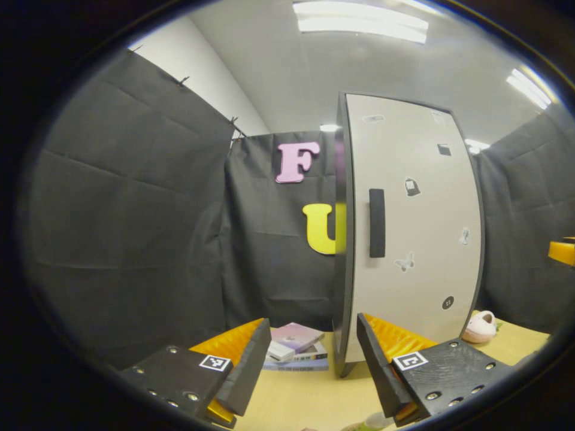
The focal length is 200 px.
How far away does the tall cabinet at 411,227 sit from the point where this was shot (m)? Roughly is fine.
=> About 0.38 m from the camera.
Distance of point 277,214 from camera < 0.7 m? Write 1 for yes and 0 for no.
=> 0
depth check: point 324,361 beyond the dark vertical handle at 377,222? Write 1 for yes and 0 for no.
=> 1
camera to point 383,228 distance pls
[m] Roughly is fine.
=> Maybe 0.37 m.
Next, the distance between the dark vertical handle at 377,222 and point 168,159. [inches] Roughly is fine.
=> Looks like 39 in.
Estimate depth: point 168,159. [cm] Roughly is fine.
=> The camera is 81 cm from point 168,159.
